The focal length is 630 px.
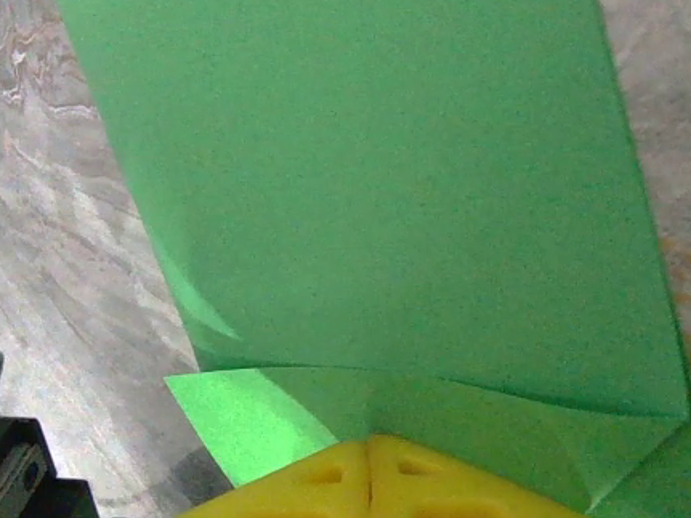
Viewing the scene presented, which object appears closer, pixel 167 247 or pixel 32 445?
pixel 167 247

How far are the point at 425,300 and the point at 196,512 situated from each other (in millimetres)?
36

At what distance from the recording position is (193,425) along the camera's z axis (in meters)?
0.147

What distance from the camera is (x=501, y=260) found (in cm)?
6.5

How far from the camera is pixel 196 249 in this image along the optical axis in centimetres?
11.9

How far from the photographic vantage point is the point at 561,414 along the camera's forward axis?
0.066m

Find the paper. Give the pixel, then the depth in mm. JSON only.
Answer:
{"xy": [363, 137], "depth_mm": 74}

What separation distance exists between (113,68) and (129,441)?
128 millimetres

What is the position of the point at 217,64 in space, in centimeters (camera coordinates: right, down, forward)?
(-1.9, -2.9, 9.2)

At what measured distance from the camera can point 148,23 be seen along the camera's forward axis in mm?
103

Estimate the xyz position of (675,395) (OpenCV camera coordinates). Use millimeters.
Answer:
(30, 12, 56)

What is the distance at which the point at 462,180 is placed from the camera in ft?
0.215

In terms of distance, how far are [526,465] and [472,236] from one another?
2.8 centimetres

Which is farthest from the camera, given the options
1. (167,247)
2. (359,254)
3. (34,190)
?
(34,190)

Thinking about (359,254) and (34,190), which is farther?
(34,190)

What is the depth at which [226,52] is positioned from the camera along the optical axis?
0.089 meters

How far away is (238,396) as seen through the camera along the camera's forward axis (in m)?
0.125

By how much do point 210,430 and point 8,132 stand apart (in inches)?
4.41
